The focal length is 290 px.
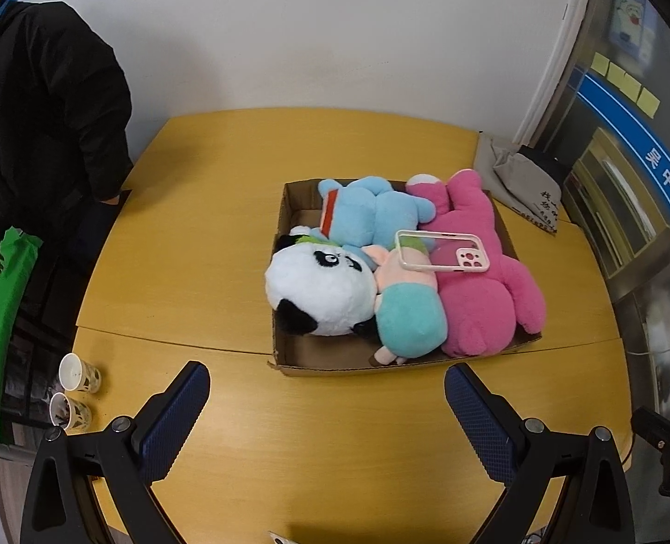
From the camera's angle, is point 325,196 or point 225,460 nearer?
point 225,460

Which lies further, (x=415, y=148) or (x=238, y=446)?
(x=415, y=148)

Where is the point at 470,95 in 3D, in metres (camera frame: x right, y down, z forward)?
(0.467, -0.611, 0.765)

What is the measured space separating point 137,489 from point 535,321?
47.5cm

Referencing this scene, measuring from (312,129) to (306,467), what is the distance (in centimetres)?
82.0

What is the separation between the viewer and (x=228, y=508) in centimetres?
29.5

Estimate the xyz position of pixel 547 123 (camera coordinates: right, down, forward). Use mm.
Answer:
(812, -571, 748)

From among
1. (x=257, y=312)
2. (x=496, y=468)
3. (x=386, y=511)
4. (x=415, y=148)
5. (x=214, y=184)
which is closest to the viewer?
(x=496, y=468)

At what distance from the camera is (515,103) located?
2.470 feet

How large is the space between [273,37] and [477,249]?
0.809 metres

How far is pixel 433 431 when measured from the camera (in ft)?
1.267

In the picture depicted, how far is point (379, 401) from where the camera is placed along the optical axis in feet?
1.341

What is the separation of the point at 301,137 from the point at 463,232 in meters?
0.526

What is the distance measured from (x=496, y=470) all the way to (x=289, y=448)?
0.376m

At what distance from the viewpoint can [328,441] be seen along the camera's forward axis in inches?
14.61

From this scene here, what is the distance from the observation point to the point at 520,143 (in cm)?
89.0

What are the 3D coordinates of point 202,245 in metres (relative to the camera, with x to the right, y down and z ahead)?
(-0.266, -0.054, 0.529)

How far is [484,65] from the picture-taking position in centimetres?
65.6

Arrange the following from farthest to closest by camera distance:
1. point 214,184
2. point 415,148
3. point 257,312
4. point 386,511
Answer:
point 415,148, point 214,184, point 257,312, point 386,511

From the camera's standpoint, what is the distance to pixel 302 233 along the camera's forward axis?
46.6cm

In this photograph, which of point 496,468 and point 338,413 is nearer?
point 496,468

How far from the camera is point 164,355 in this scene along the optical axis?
1.346 feet

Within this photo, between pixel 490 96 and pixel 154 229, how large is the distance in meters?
1.103
